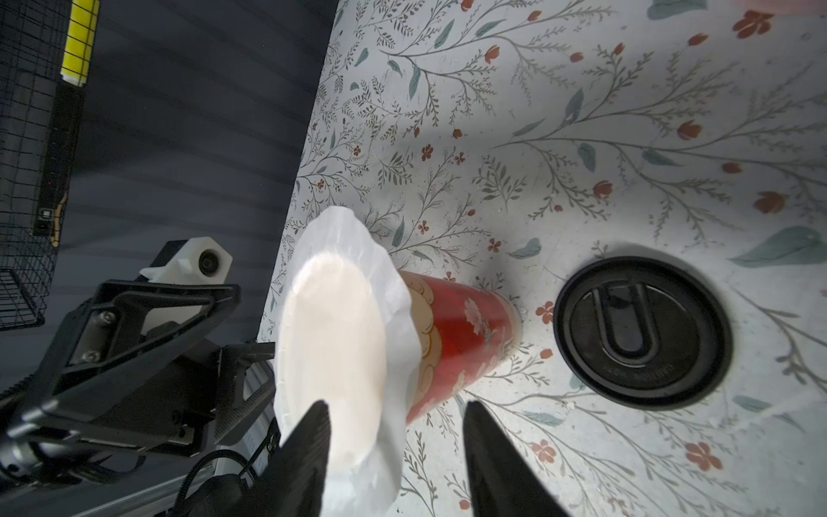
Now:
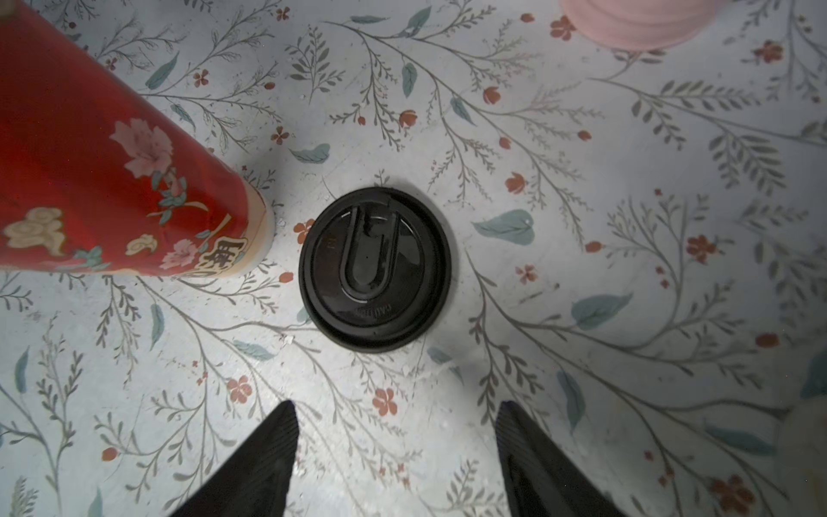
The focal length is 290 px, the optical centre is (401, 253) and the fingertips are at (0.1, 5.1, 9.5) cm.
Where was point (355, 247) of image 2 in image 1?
[610, 320]
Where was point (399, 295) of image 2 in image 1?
[677, 354]
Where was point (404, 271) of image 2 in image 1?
[673, 331]
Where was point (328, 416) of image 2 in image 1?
[640, 472]
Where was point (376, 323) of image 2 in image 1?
[663, 384]
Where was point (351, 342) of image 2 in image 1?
[638, 402]
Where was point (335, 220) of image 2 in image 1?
[580, 303]
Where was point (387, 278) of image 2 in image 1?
[656, 341]
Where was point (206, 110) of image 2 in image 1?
[435, 247]
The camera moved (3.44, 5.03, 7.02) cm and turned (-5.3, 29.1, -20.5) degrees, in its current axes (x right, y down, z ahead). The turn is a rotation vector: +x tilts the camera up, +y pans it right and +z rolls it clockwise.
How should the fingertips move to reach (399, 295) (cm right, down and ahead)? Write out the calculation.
In image 1: (677, 354)
Lens distortion: small
Without the rotation = (677, 354) rotated by (5.3, -29.1, 20.5) degrees = (442, 350)
Parallax in y = 350 − 295 = 55 px
Pixels from centre = 350 − 253 = 97 px
Depth = (focal length × move down − pixels from centre × move ahead) / parallax = (290 × 5.03 − 97 × 7.02) / 55 = (1458.7 − 680.94) / 55 = 777.76 / 55 = 14.1 cm
Right of the camera ≈ -0.1 cm
Down from the camera ≈ 1.9 cm
Offset = (right, down, depth) − fingertips = (-0.1, 1.9, 14.1) − (0.1, 5.1, 9.5) = (-0.2, -3.2, 4.6) cm
Would the fingertips close on that exact spot? no
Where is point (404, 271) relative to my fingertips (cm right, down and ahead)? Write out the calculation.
In image 1: (673, 331)
Lens distortion: small
Without the rotation = (673, 331) rotated by (5.3, -29.1, 20.5) degrees = (446, 333)
Parallax in y = 333 − 271 = 62 px
Pixels from centre = 333 − 253 = 80 px
Depth = (focal length × move down − pixels from centre × move ahead) / parallax = (290 × 5.03 − 80 × 7.02) / 62 = (1458.7 − 561.6) / 62 = 897.1 / 62 = 14.5 cm
Right of the camera = (x − centre x) × depth / focal length = (404 − 401) × 14.5 / 290 = 0.1 cm
Down from the camera = (y − centre y) × depth / focal length = (271 − 253) × 14.5 / 290 = 0.9 cm
Offset = (right, down, depth) − fingertips = (0.1, 0.9, 14.5) − (0.1, 5.1, 9.5) = (0.0, -4.2, 5.0) cm
Would the fingertips close on that exact spot? no
